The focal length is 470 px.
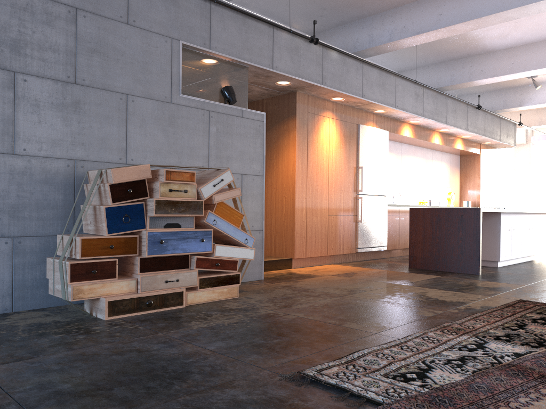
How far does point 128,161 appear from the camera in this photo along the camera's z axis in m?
4.72

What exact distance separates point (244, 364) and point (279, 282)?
10.3 feet

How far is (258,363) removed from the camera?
272cm

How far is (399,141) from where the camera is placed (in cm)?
1032

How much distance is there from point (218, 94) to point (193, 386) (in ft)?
13.3

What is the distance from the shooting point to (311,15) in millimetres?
7423

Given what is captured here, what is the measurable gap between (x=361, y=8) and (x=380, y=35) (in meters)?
0.51

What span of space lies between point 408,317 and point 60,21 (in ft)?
13.2

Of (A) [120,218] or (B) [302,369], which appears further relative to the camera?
(A) [120,218]

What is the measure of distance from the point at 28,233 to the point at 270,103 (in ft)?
14.6

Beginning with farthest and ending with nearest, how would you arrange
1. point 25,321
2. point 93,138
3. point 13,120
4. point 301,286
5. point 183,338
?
point 301,286, point 93,138, point 13,120, point 25,321, point 183,338

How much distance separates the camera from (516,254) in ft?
27.0

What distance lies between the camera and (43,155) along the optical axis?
13.6ft

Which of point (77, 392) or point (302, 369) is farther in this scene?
point (302, 369)

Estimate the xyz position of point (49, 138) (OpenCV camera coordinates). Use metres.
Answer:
(-2.16, -0.67, 4.18)

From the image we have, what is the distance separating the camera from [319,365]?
2.62 m

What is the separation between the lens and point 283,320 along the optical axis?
3.79 m

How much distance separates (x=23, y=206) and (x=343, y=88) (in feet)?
15.8

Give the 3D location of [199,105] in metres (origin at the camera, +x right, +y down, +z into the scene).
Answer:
(-1.06, -1.23, 5.32)

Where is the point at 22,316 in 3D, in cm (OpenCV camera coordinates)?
(-219, 83, 382)

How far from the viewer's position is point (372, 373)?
253 centimetres

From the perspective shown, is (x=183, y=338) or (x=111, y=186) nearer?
(x=183, y=338)

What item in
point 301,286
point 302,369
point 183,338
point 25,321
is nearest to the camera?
point 302,369
